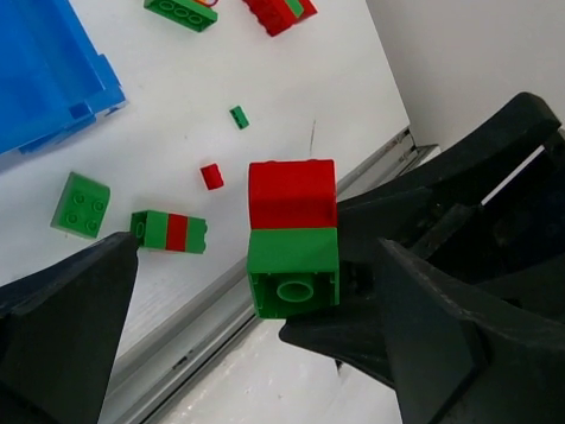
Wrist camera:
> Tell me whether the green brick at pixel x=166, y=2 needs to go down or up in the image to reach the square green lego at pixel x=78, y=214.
Down.
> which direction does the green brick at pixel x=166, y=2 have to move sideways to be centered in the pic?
Right.
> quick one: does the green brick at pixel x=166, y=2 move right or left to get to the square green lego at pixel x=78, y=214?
Left.
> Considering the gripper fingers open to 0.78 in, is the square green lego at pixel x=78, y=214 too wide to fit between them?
Yes.
